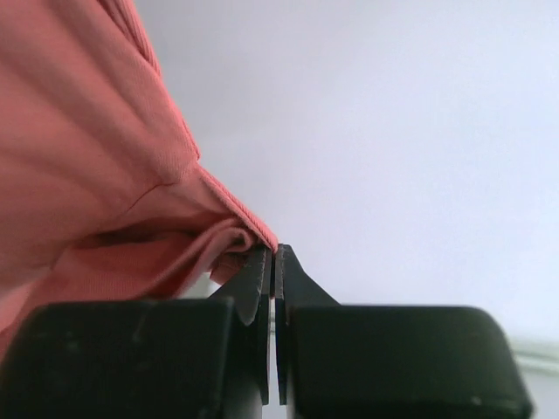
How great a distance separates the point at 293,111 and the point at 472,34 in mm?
158

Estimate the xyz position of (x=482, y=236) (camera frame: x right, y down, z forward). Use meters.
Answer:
(0.217, 0.030, 0.365)

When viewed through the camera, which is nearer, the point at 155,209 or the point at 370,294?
the point at 155,209

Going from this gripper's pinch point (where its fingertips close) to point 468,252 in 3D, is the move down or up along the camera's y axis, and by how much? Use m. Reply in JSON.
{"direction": "down", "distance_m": 0.031}

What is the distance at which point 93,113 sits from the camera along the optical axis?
136 mm

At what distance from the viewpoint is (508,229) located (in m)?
0.348

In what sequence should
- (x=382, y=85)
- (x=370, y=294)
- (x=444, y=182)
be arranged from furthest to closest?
(x=370, y=294), (x=444, y=182), (x=382, y=85)

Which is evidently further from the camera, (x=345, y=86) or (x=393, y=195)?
(x=393, y=195)

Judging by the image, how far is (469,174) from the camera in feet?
1.055

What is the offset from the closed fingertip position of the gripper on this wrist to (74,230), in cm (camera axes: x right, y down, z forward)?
(-8.8, -0.8, 0.1)

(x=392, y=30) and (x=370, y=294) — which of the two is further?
(x=370, y=294)

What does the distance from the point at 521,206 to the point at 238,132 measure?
0.960ft

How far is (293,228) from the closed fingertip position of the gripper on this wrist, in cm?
29.7

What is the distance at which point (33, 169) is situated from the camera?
0.142m

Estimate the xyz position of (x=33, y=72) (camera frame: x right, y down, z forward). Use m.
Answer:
(-0.096, -0.053, 0.131)

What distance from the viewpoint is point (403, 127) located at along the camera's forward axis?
0.311 metres

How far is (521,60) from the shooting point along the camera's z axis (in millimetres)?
249

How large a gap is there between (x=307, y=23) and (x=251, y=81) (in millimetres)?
77

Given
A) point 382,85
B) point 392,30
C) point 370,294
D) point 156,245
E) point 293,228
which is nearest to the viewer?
point 156,245

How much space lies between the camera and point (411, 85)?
28.4cm

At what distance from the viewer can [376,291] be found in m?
0.481

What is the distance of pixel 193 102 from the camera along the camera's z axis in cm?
36.3

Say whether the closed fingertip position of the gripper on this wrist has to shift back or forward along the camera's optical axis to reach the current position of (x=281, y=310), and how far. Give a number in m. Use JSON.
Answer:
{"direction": "back", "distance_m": 0.071}

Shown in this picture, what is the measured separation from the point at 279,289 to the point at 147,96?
0.094 m

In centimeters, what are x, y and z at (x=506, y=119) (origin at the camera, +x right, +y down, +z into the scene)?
(18.6, -7.4, 27.9)

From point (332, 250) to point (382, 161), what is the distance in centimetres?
15.4

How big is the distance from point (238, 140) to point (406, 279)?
0.278 meters
